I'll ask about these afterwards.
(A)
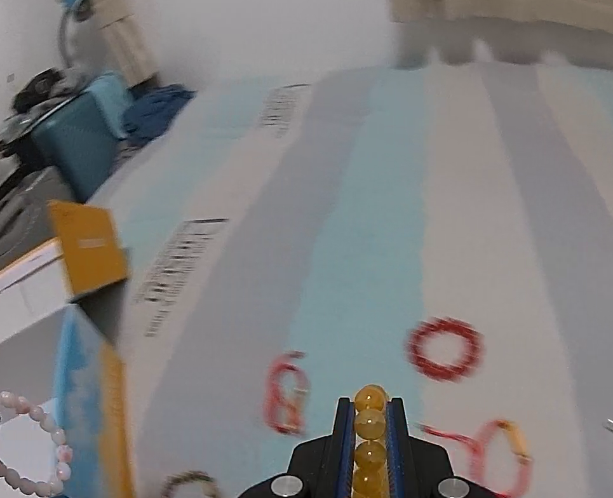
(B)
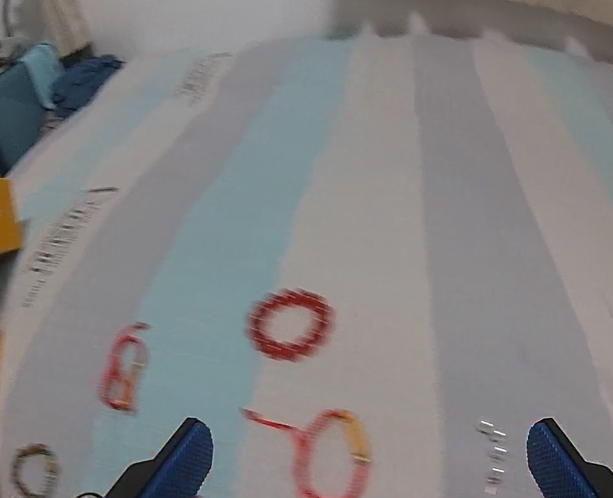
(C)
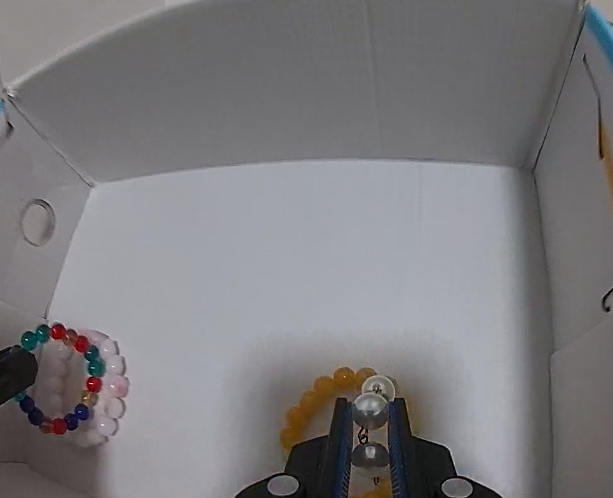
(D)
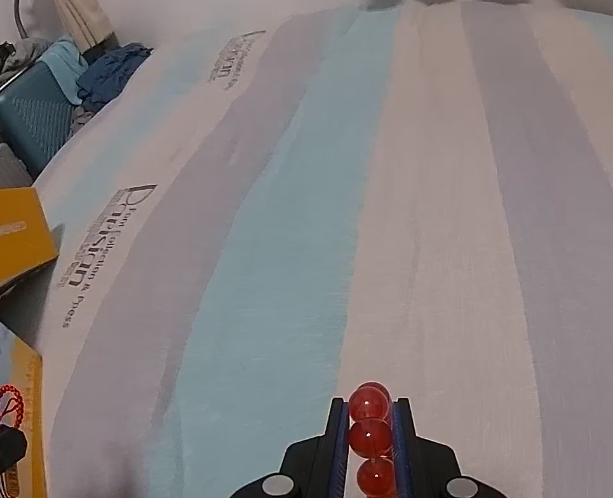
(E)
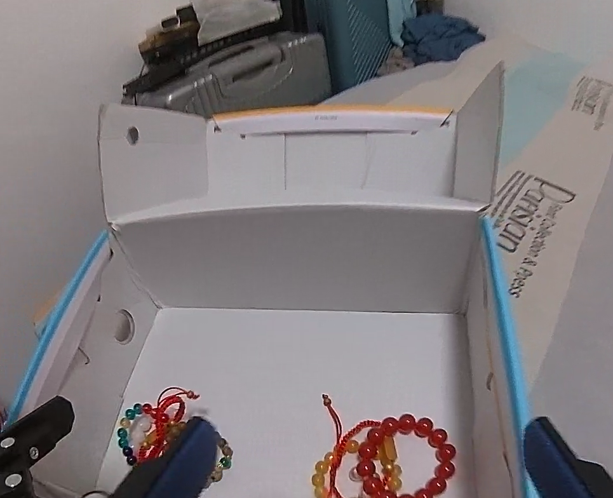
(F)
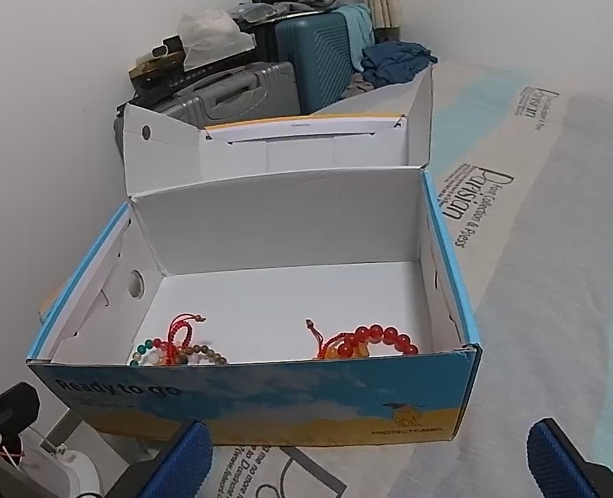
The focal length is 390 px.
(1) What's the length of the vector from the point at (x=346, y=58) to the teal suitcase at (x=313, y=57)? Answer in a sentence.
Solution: The Euclidean distance from the point at (x=346, y=58) to the teal suitcase at (x=313, y=57) measures 153 millimeters.
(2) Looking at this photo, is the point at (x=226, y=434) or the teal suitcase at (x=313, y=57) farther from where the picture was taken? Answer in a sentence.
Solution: Seen from the camera, of the point at (x=226, y=434) and the teal suitcase at (x=313, y=57) the further one is the teal suitcase at (x=313, y=57).
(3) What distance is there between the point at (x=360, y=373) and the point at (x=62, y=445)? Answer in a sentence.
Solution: Measured in 3D, the distance from the point at (x=360, y=373) to the point at (x=62, y=445) is 1167 millimeters.
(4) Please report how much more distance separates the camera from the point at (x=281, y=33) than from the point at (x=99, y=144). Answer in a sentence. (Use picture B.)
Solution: How much farther the point at (x=281, y=33) is than the point at (x=99, y=144) from the camera: 281 millimeters.
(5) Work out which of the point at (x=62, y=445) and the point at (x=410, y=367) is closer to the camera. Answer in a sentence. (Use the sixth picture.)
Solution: In the comparison between the point at (x=62, y=445) and the point at (x=410, y=367), the closer to the camera is the point at (x=410, y=367).
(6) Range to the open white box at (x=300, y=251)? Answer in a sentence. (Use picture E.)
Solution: The z-distance from the camera to the open white box at (x=300, y=251) is 331 millimeters.
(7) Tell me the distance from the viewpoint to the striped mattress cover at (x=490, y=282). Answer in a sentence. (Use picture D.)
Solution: The estimated depth of the striped mattress cover at (x=490, y=282) from the camera is 307 millimeters.
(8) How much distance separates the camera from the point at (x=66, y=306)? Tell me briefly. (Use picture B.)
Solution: The depth of the point at (x=66, y=306) is 408 millimeters.
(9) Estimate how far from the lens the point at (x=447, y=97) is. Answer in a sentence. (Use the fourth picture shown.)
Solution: The camera is separated from the point at (x=447, y=97) by 547 millimeters.
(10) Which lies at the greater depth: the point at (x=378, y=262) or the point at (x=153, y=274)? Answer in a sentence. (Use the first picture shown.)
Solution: Between the point at (x=153, y=274) and the point at (x=378, y=262), the one that lies farther from the camera is the point at (x=153, y=274).
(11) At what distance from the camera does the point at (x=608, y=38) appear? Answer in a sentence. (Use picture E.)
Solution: Measured from the camera, the point at (x=608, y=38) is 742 millimeters away.
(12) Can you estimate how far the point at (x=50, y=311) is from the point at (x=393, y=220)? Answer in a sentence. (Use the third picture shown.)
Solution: The distance from the point at (x=393, y=220) to the point at (x=50, y=311) is 251 millimeters.
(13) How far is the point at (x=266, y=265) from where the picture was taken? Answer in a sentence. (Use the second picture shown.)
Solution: Looking through the camera, the point at (x=266, y=265) is about 410 millimeters away.
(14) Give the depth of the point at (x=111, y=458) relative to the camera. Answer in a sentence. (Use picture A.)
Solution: Relative to the camera, the point at (x=111, y=458) sits at a depth of 322 millimeters.
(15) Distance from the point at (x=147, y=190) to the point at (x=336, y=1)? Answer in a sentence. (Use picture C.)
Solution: Between the point at (x=336, y=1) and the point at (x=147, y=190), the distance is 188 millimeters.
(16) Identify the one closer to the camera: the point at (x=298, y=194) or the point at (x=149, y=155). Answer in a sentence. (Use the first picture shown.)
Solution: Measured from the camera, the closer of the point at (x=298, y=194) and the point at (x=149, y=155) is the point at (x=298, y=194).
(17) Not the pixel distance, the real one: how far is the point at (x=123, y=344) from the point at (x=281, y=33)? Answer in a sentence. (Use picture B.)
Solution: In the real scene, the point at (x=123, y=344) and the point at (x=281, y=33) are separated by 1025 millimeters, point to point.
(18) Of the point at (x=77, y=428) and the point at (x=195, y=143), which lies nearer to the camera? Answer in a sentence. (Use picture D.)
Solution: Of the point at (x=77, y=428) and the point at (x=195, y=143), the camera is closer to the point at (x=77, y=428).
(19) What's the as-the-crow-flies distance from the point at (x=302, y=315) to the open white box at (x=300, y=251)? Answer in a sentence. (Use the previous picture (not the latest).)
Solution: The 3D distance between the point at (x=302, y=315) and the open white box at (x=300, y=251) comes to 76 millimeters.
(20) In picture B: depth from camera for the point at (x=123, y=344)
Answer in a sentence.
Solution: Looking through the camera, the point at (x=123, y=344) is about 354 millimeters away.
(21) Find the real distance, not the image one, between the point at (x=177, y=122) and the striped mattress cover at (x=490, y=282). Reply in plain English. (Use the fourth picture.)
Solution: Straight-line distance, the point at (x=177, y=122) to the striped mattress cover at (x=490, y=282): 657 millimeters.
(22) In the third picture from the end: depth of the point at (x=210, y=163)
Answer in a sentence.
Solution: The distance between the lens and the point at (x=210, y=163) is 571 millimeters.
